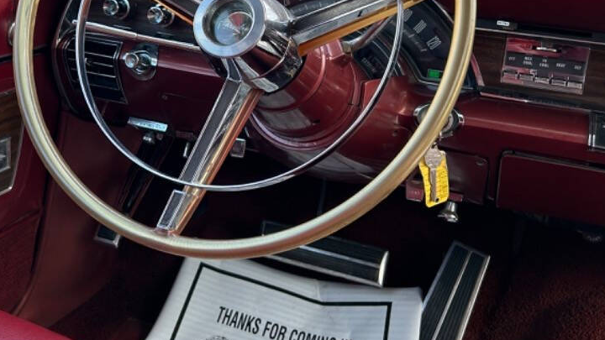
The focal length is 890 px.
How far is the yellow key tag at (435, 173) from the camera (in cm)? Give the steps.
Edges: (429, 147), (439, 205)
Actual size ≈ 9.4 cm
Size in pixels = √((439 − 429)² + (205 − 147)²) = 59 px
Distance = focal length × actual size / size in pixels = 890 × 9.4 / 59 = 141.8 cm
